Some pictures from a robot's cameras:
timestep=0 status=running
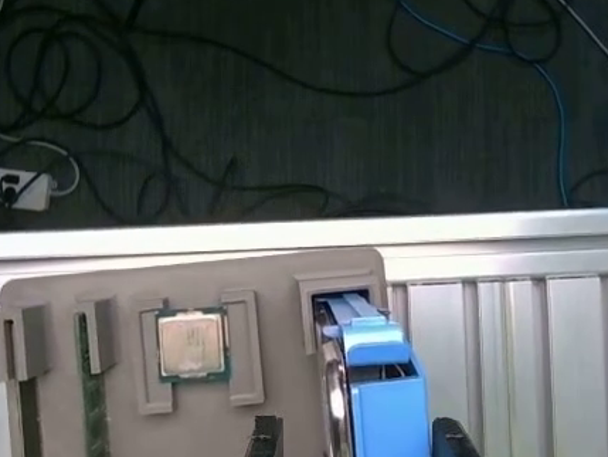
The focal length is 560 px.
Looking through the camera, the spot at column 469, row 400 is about 12 inches away.
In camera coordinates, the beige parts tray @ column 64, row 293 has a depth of 12 inches.
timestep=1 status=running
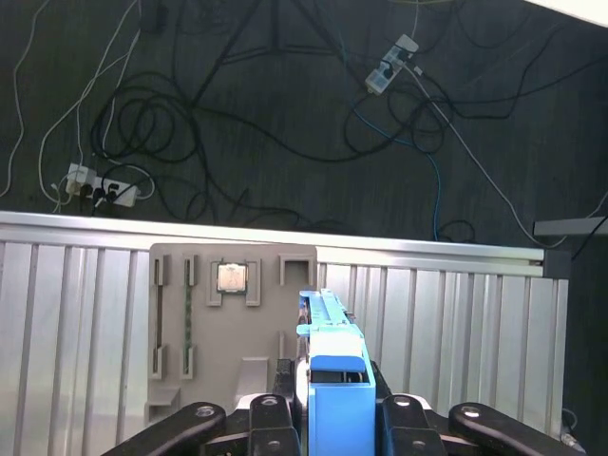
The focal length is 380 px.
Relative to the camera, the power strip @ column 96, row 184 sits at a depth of 49 inches.
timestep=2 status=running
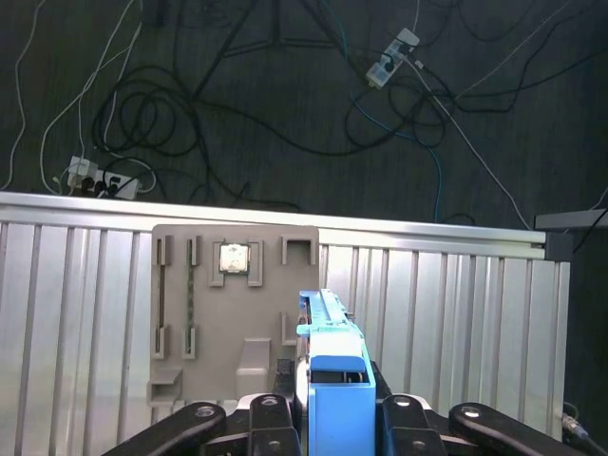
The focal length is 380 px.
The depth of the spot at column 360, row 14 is 53 inches.
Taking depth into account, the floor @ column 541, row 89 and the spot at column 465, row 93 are 12 inches apart.
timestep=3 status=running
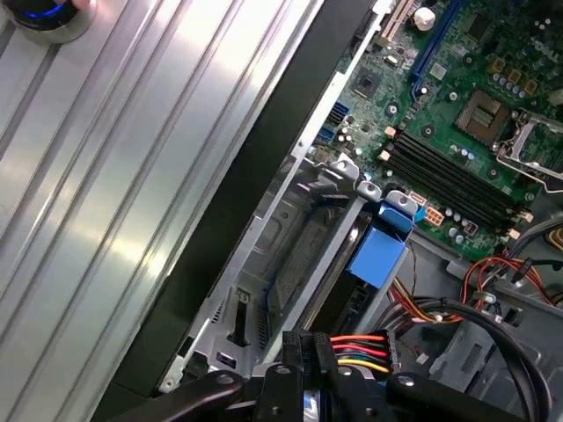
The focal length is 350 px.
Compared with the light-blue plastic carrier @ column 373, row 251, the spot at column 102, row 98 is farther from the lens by 5 inches.
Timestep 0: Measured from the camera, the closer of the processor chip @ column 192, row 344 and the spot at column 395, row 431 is the spot at column 395, row 431.
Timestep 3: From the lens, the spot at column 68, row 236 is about 13 inches away.
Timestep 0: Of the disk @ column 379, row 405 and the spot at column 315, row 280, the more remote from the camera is the spot at column 315, row 280.
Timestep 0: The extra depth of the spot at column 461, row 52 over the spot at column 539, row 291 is 32 inches.
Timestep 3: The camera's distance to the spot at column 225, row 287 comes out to 6 inches.
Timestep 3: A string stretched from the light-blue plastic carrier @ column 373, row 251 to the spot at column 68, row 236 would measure 11 inches.
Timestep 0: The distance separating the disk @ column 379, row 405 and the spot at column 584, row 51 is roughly 46 inches.
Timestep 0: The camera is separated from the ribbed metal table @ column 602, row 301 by 12 inches.
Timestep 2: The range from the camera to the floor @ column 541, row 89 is 54 inches.
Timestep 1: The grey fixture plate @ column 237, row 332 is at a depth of 18 inches.
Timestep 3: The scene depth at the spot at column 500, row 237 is 13 inches.
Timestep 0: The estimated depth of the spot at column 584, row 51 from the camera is 44 inches.
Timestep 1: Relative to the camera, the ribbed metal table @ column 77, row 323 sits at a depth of 18 inches.
